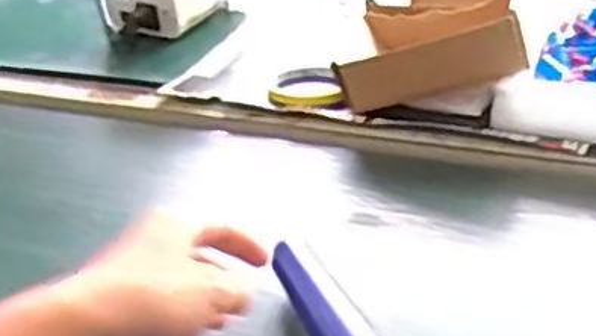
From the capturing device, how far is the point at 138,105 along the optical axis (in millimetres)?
907

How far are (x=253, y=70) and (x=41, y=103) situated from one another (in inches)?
8.90

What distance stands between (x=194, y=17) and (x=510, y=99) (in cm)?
40.3

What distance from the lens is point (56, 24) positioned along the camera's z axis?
3.594 feet

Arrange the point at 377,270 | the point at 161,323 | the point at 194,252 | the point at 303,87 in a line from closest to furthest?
the point at 161,323
the point at 194,252
the point at 377,270
the point at 303,87

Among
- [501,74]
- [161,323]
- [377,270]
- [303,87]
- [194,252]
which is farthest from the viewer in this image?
[303,87]

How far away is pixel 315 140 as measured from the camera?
0.831m

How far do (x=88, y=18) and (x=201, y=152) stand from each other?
0.361 meters

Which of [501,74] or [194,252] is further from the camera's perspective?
[501,74]

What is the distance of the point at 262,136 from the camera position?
0.841m

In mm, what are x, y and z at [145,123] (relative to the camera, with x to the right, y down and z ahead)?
(-149, -44, 880)

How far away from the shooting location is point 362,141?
0.820 meters

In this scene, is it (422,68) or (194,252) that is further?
(422,68)

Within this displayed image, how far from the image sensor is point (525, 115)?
0.786 metres

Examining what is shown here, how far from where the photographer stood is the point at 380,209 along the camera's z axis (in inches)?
29.00

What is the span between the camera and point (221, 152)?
0.821m

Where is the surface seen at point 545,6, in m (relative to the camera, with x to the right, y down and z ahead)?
(0.235, -0.154, 0.905)

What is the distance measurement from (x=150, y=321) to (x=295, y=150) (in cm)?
43.0

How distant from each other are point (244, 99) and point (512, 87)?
0.820ft

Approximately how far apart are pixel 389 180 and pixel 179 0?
0.371 meters

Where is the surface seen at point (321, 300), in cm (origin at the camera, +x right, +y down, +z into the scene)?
(1.4, 8.3, 57.2)

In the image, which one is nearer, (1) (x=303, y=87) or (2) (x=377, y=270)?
(2) (x=377, y=270)

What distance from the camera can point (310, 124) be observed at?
841 millimetres
